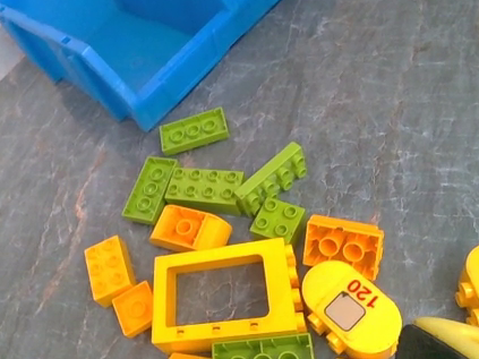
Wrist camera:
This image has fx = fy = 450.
To reach the orange curved lego at pixel <360, 321>, the bright blue plastic bin at pixel <131, 9> would have to move horizontally in the image, toward the right.
toward the orange brick at pixel <111, 278>, the camera-relative depth direction for the bright blue plastic bin at pixel <131, 9>: closer
To sit at the horizontal centre of the frame, the orange brick at pixel <111, 278> should move right.
Vertical direction in the photo, the orange brick at pixel <111, 278> to the bright blue plastic bin at pixel <131, 9>: up.
toward the orange curved lego at pixel <360, 321>, the camera-relative depth direction for the bright blue plastic bin at pixel <131, 9>: closer
For the orange curved lego at pixel <360, 321> versus the bright blue plastic bin at pixel <131, 9> in the camera frame, the vertical direction is down.
